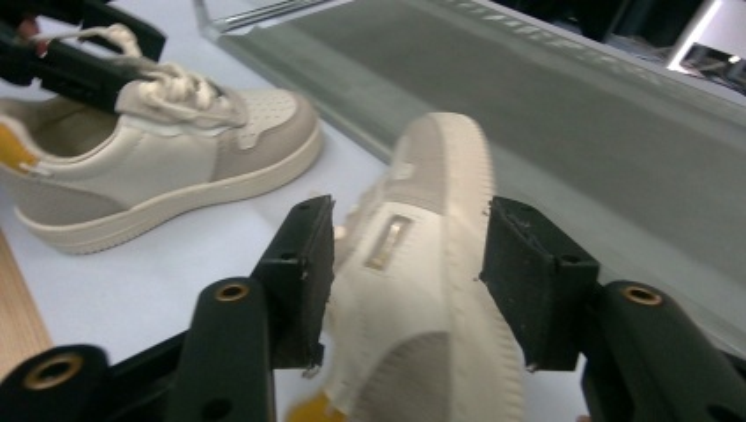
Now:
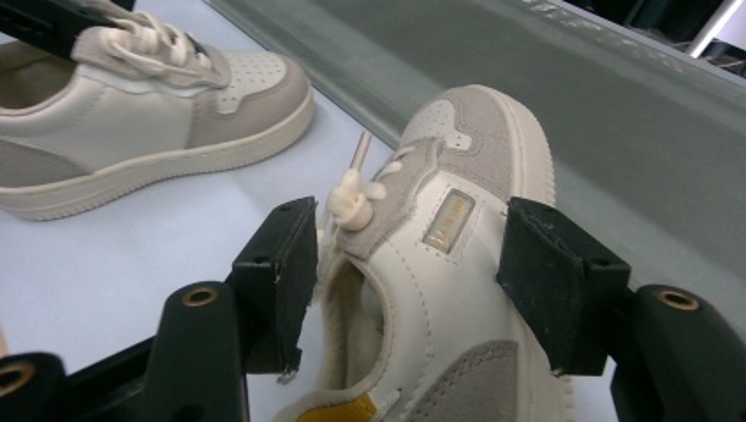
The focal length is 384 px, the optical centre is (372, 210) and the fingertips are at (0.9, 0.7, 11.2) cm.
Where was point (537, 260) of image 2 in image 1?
[514, 258]
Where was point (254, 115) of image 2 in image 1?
[270, 148]
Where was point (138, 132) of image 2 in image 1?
[170, 170]
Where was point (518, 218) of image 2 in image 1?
[498, 218]
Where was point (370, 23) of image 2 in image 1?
[367, 54]
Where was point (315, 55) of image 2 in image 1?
[319, 87]
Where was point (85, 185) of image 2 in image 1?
[123, 220]
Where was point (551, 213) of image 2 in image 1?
[530, 212]
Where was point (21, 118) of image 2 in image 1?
[74, 165]
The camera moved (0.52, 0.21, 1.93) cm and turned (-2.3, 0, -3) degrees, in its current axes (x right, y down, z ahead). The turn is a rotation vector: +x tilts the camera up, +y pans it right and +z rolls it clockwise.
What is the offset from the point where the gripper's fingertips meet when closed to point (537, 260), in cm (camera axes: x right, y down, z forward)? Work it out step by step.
Match in image 1: (514, 258)
Lens distortion: small, but the point shifts too little to triangulate reliably
Depth ≈ 8.0 cm
Right of the camera = (x − centre x) × depth / focal length = (537 − 372) × 8.0 / 384 = 3.4 cm
Down from the camera = (y − centre y) × depth / focal length = (260 − 210) × 8.0 / 384 = 1.0 cm
Offset = (right, down, depth) − fingertips = (3.4, 1.0, 8.0) − (0.9, 0.7, 11.2) = (2.5, 0.3, -3.2) cm
Between the fingers? maybe
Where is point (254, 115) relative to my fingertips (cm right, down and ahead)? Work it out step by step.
Match in image 1: (270, 148)
Lens distortion: small
With the camera's turn undone = (270, 148) rotated by (2.3, 0, 3) degrees = (273, 127)
Parallax in x = 273 − 254 = 19 px
Pixels from centre = 273 − 372 = -99 px
Depth = (focal length × move right − pixels from centre × move ahead) / parallax = (384 × 0.52 − (-99) × 1.93) / 19 = (199.68 − (-191.07)) / 19 = 390.75 / 19 = 20.6 cm
Right of the camera = (x − centre x) × depth / focal length = (254 − 372) × 20.6 / 384 = -6.3 cm
Down from the camera = (y − centre y) × depth / focal length = (115 − 210) × 20.6 / 384 = -5.1 cm
Offset = (right, down, depth) − fingertips = (-6.3, -5.1, 20.6) − (0.9, 0.7, 11.2) = (-7.2, -5.8, 9.4) cm
Between the fingers? no
